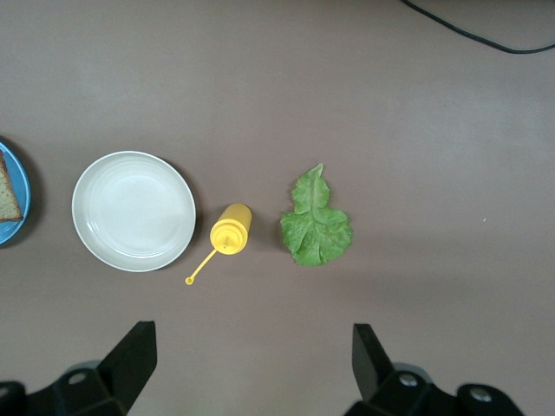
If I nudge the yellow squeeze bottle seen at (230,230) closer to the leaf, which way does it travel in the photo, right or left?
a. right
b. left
a

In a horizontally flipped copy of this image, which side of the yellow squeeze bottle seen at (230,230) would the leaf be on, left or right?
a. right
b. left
b

